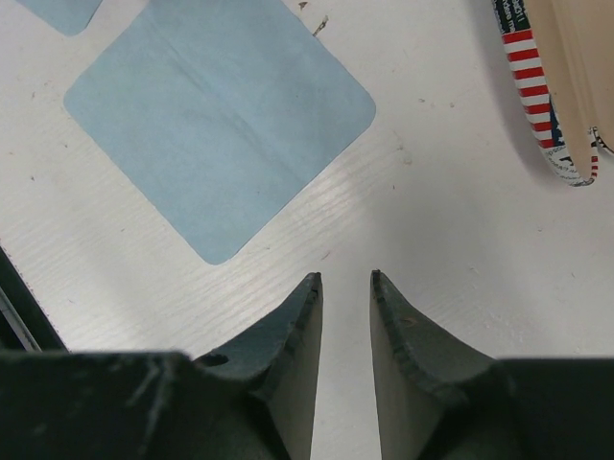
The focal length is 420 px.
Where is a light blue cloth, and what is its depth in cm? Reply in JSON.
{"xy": [217, 101], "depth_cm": 23.9}
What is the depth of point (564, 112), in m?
0.189
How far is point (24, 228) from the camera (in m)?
0.251
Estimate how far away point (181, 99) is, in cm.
24.0
